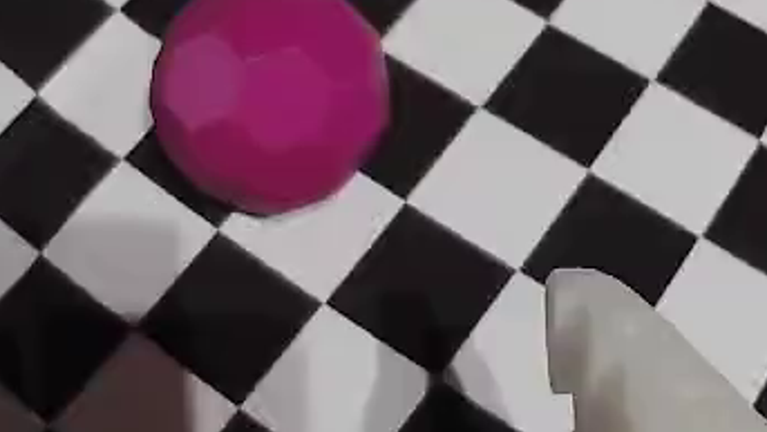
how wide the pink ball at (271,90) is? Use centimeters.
Something like 3.4 centimeters.
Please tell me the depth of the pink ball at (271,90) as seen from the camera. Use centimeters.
It's about 16.1 centimeters away.
